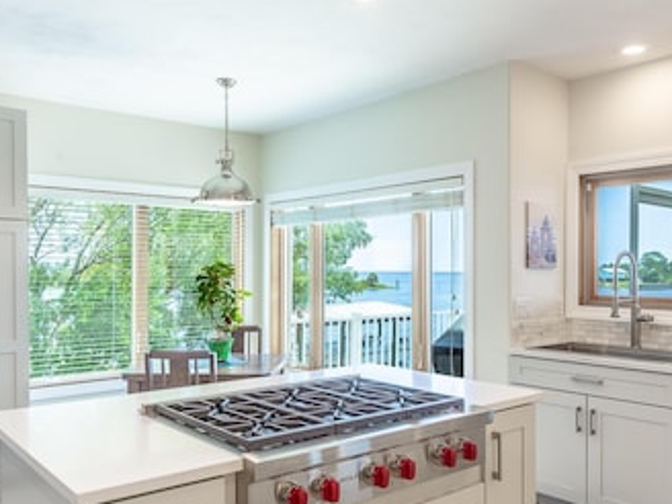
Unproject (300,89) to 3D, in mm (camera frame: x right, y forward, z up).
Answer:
(-243, 4520, 1126)

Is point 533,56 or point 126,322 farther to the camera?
point 126,322

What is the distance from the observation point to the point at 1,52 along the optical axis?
3.86 meters

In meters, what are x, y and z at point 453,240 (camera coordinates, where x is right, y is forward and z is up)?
(0.82, 4.36, 0.07)

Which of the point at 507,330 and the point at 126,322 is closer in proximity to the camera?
the point at 507,330

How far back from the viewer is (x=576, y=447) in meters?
3.49

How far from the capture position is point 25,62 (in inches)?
159

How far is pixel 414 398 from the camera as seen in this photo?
2.23 meters

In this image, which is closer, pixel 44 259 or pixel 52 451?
pixel 52 451

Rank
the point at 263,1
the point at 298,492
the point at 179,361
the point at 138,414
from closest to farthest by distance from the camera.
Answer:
the point at 298,492, the point at 138,414, the point at 263,1, the point at 179,361

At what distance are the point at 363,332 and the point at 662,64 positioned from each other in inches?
114

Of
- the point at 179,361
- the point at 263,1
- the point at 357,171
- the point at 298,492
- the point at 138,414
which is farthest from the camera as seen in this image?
the point at 357,171

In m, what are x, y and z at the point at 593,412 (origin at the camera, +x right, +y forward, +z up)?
(1.42, 3.42, -0.89)

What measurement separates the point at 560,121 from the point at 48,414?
11.4 feet

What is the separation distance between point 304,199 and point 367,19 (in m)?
2.36

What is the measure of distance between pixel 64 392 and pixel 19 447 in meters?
3.50

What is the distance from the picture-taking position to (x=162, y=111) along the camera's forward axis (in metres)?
5.24

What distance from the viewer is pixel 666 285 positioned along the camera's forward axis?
12.6 ft

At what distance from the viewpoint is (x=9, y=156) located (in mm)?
4228

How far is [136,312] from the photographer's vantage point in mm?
5401

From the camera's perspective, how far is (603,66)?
3947mm

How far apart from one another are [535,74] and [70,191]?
3.54 meters

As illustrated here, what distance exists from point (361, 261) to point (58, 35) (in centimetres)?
267
